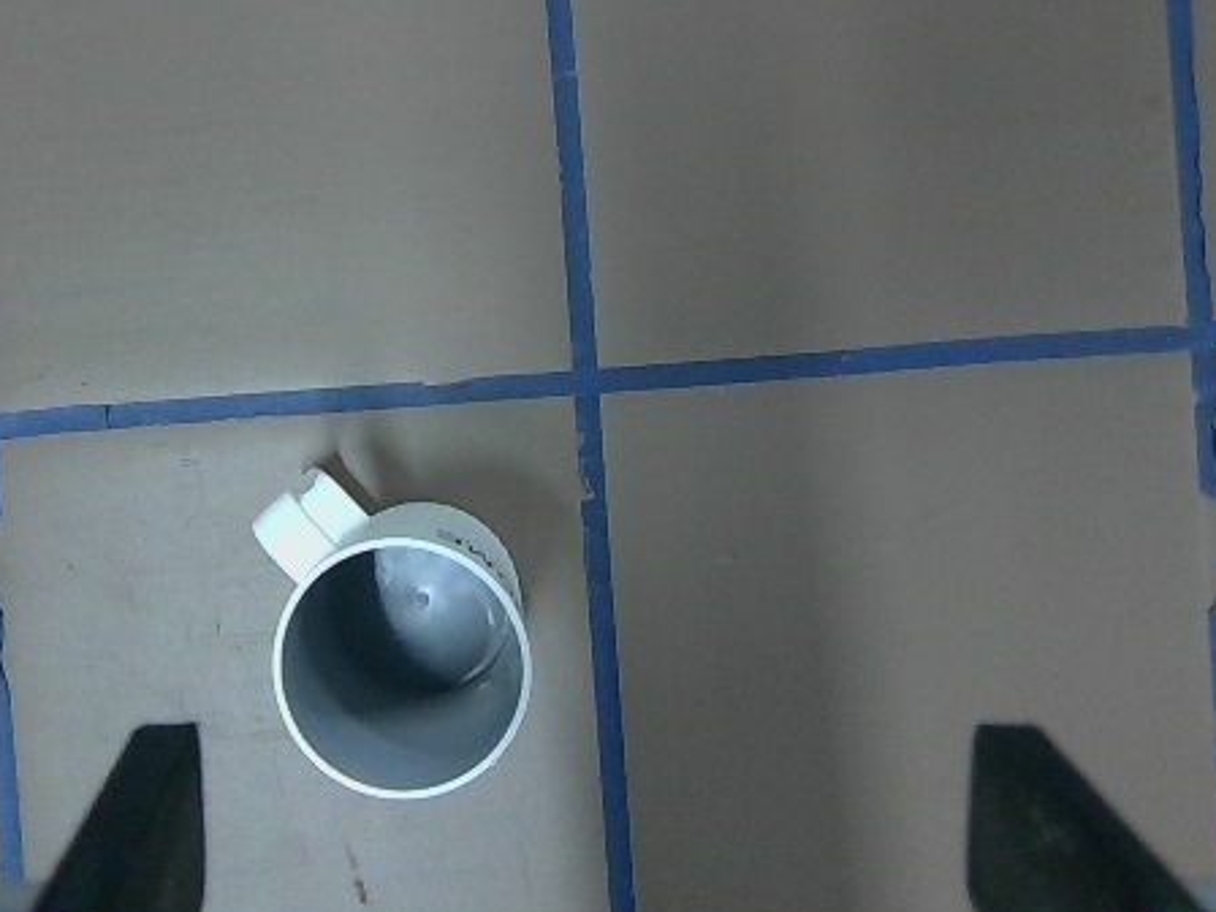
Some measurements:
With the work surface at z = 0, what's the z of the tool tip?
13 in.
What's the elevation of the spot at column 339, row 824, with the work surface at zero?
0 in.
